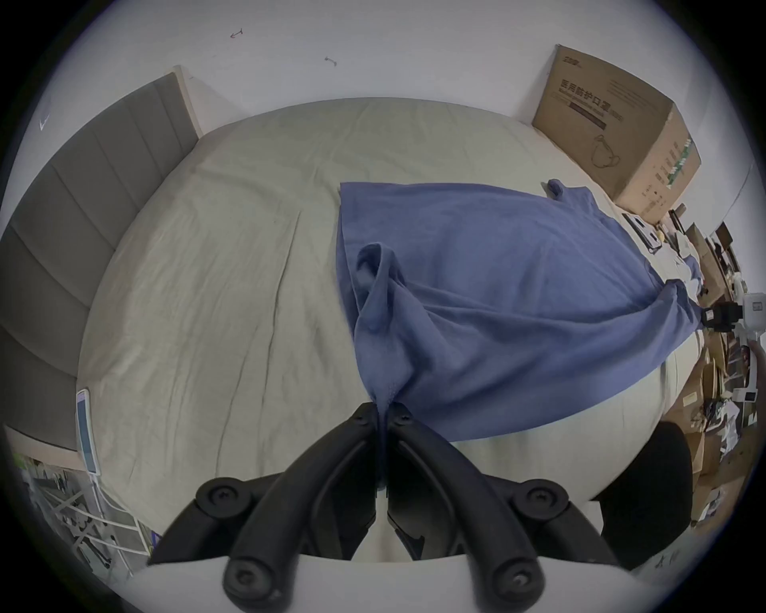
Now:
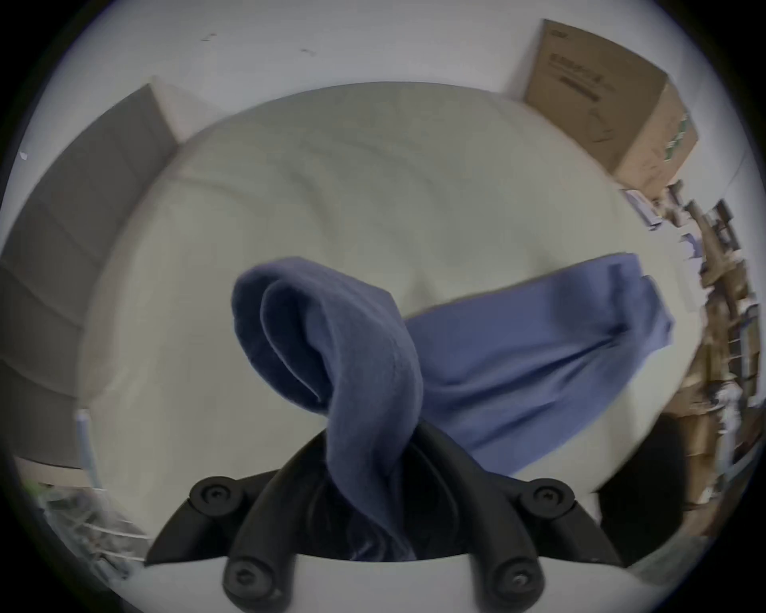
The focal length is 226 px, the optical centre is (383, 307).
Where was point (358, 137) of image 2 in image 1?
[375, 147]
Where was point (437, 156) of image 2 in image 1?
[449, 171]
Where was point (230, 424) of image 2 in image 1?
[238, 413]
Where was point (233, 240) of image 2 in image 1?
[251, 234]
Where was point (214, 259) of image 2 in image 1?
[231, 250]
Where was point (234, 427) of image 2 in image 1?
[243, 417]
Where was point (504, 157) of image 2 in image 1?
[511, 176]
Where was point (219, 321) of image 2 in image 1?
[233, 310]
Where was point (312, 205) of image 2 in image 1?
[331, 207]
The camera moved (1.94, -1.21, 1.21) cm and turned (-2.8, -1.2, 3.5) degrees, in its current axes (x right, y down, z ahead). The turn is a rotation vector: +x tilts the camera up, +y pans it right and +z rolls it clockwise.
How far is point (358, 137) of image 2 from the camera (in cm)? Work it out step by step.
Same point in image 1: (375, 147)
Lens distortion: too large to triangulate
Depth by eye ≈ 33.9 cm
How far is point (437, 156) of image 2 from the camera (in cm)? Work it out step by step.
Same point in image 1: (449, 171)
Lens distortion: too large to triangulate
Depth by eye ≈ 31.0 cm
